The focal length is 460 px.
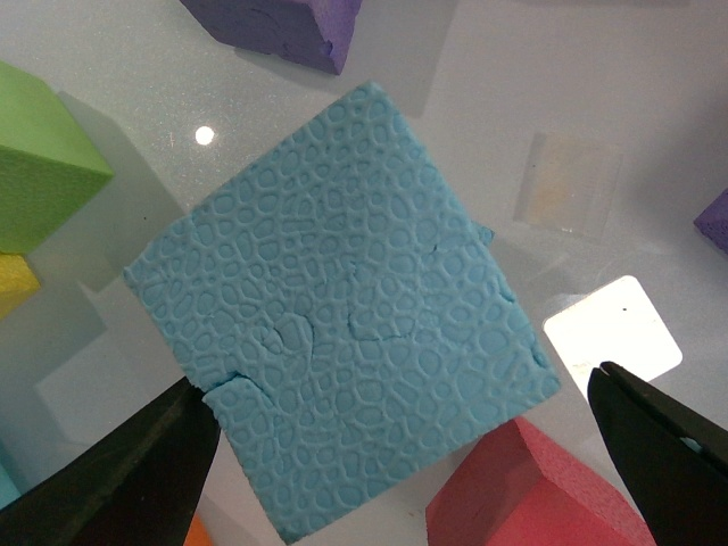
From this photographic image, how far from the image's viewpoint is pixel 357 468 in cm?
7.5

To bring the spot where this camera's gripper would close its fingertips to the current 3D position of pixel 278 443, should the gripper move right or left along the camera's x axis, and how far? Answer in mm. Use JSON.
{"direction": "left", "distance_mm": 23}

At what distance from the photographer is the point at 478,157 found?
0.652ft

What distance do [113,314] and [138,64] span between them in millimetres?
122

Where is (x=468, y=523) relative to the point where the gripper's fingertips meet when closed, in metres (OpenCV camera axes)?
(0.027, 0.062, 0.052)

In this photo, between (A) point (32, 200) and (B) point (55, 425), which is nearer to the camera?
(A) point (32, 200)

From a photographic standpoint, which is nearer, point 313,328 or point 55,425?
point 313,328

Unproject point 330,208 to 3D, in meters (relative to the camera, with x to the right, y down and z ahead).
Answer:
(-0.006, -0.012, 0.077)

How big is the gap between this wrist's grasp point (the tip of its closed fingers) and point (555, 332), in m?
0.118

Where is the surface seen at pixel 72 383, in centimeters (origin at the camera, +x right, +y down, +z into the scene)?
(-14.5, 5.2, 22.4)

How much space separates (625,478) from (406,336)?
0.057 metres

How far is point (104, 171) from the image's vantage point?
0.689 ft

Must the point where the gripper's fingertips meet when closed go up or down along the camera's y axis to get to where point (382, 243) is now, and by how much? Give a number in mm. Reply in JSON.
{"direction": "up", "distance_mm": 27}

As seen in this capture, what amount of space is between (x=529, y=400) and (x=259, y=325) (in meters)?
0.046

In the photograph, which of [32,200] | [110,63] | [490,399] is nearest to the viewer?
[490,399]

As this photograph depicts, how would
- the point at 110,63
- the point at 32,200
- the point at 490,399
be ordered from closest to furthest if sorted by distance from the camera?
the point at 490,399, the point at 32,200, the point at 110,63

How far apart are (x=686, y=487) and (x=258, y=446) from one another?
7.2 cm

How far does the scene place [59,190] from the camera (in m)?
0.198

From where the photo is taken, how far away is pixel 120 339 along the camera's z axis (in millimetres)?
220

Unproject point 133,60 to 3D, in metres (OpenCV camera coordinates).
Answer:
(-0.112, -0.106, 0.218)

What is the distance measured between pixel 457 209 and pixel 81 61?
234mm

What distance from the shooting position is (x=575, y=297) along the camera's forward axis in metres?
0.193

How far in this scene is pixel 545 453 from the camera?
0.527ft

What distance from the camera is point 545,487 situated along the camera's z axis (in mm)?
133

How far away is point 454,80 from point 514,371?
0.546ft

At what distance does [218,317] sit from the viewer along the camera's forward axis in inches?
3.13
